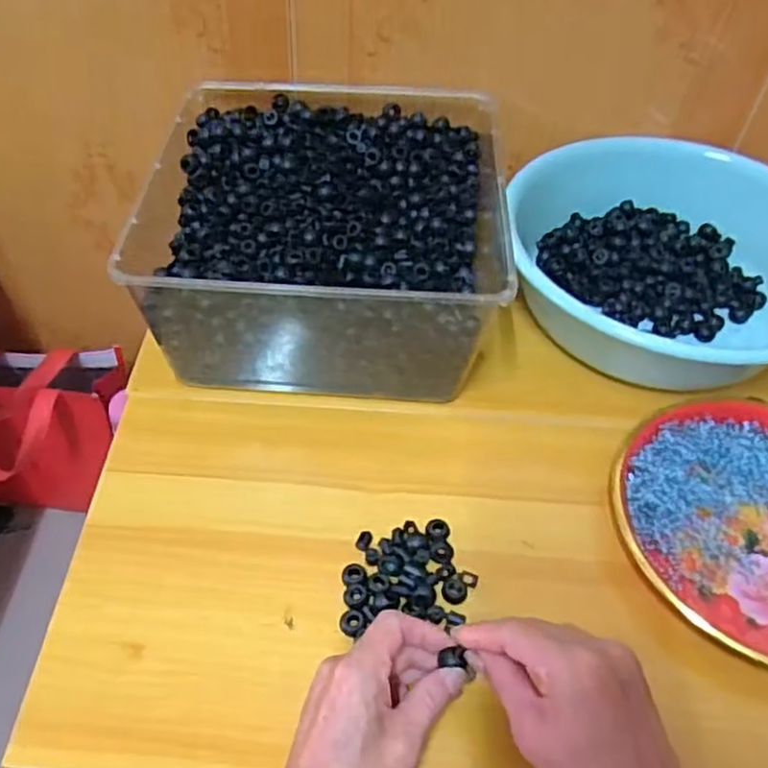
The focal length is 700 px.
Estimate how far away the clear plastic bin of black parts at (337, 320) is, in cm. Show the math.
Opposite edges: (108, 263), (514, 265)
Real size ≈ 37.3 cm
Size in pixels = √((514 − 108)² + (265 − 263)²) = 406 px
Distance from the camera = focal length × real size / size in pixels = 700 × 37.3 / 406 = 64.3 cm
